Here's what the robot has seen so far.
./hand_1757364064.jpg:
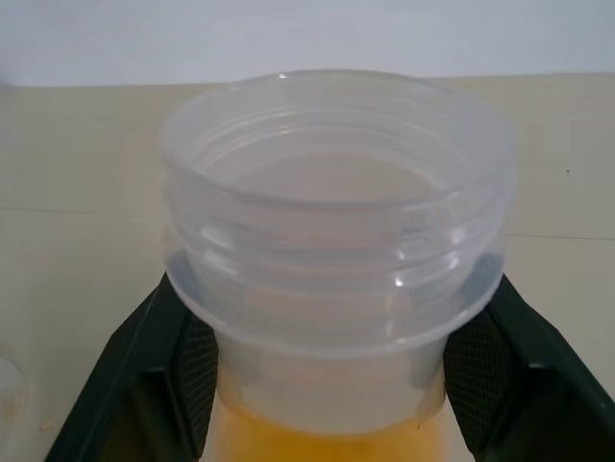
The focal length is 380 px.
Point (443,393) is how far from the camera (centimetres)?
8 centimeters
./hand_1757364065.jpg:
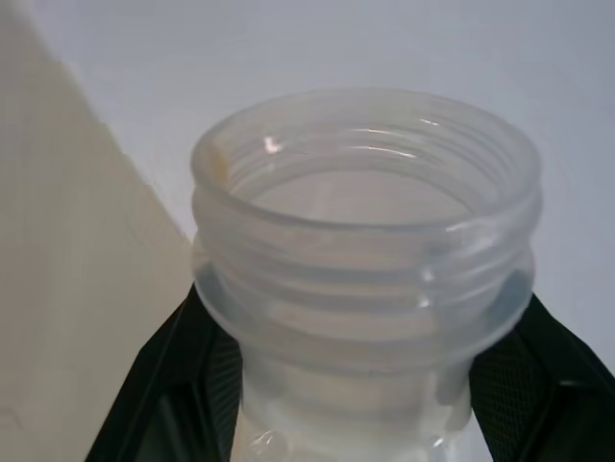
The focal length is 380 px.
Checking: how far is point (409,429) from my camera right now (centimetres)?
8 centimeters
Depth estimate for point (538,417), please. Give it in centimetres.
6 centimeters
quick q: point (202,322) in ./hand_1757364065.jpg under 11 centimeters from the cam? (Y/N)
Y
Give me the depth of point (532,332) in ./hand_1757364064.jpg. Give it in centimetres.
6 centimeters
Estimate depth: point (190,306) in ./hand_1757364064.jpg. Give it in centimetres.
7 centimeters
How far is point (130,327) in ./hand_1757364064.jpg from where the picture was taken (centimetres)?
6 centimeters
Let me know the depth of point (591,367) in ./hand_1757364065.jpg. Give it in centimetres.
6 centimeters
